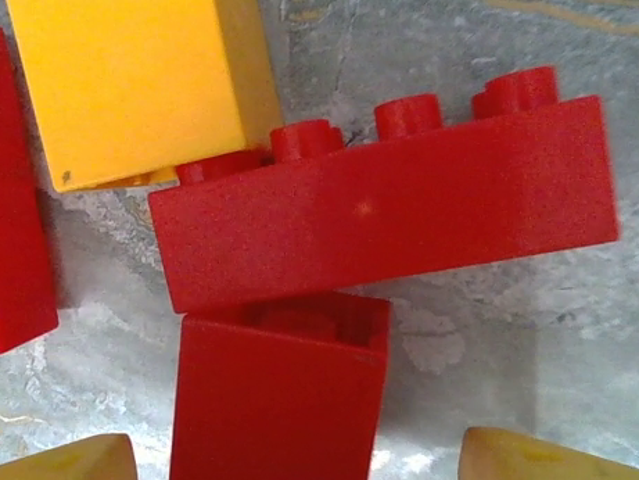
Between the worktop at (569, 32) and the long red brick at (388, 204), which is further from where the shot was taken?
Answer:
The worktop.
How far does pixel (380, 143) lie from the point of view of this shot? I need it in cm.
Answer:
7.4 centimeters.
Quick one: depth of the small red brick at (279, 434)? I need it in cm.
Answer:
8.1 centimeters.
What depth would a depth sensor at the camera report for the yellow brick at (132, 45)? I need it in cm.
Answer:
7.6 centimeters.
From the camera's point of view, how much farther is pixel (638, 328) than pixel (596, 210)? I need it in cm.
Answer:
3.1 centimeters.
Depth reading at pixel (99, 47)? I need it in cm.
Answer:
7.7 centimeters.
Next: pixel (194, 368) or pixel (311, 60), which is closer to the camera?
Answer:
Pixel (194, 368).
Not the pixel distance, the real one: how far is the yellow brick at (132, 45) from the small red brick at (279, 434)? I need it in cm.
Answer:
6.1 centimeters.
